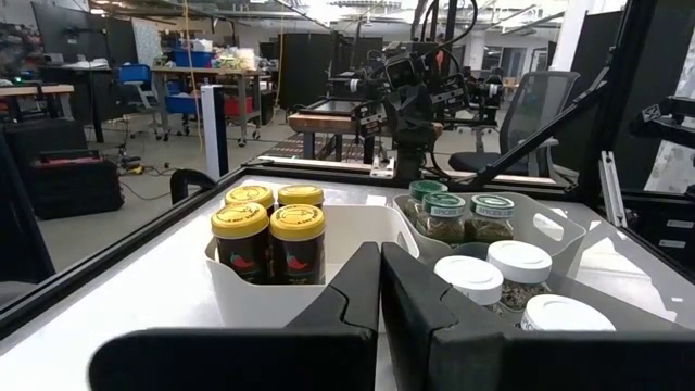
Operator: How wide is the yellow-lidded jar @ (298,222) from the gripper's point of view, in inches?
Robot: Around 1.7 inches across.
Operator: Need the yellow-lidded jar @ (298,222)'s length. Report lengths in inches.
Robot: Probably 2.8 inches.
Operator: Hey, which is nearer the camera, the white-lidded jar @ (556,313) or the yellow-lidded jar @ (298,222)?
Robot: The white-lidded jar is nearer.
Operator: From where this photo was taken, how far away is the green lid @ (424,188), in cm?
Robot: 42.6 centimeters from the camera.
